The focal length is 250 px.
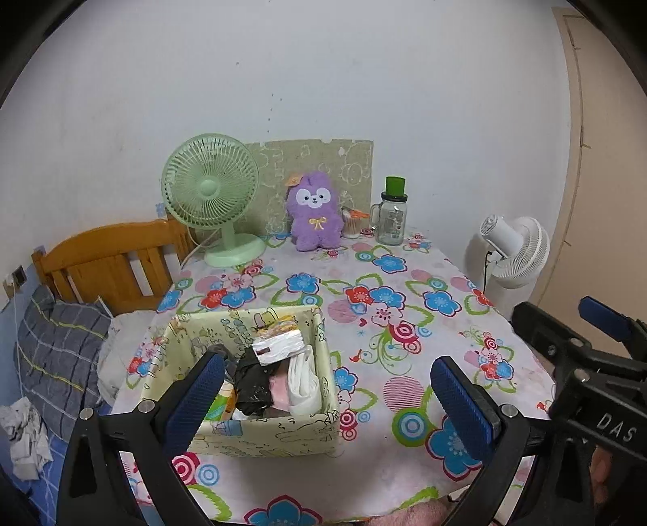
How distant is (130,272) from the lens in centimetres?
70.3

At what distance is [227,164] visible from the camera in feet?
1.422

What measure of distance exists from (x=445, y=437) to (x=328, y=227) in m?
0.534

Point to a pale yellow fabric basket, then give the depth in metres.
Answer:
[259, 435], 0.178 metres

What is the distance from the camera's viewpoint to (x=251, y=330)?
30.4cm

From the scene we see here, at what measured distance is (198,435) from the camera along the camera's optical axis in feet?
0.567

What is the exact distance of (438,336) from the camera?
1.253 feet

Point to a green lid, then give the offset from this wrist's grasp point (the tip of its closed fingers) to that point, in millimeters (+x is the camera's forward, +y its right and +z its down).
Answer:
(396, 186), offset (464, 182, -285)

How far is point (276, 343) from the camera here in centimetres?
23.0

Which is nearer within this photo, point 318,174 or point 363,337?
point 363,337

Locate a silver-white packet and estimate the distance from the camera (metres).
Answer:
(279, 344), 0.230 metres

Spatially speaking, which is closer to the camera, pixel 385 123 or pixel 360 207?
pixel 385 123

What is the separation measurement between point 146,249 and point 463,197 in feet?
3.670

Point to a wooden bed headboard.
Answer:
(109, 259)

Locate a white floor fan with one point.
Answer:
[514,251]

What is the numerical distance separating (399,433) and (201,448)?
22.7 cm

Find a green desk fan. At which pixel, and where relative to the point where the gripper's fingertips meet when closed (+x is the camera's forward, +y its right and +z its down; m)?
(210,194), offset (0.313, -0.232, -0.213)

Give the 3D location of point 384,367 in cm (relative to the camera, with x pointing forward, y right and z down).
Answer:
(34.0, 8.5, 12.3)

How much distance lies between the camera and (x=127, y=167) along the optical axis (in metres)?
0.530

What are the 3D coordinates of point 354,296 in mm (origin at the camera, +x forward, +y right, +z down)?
(479, 55, 27)

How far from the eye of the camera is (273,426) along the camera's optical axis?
17.4 centimetres

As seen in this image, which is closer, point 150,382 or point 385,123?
point 150,382

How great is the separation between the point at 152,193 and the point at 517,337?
3.304 ft
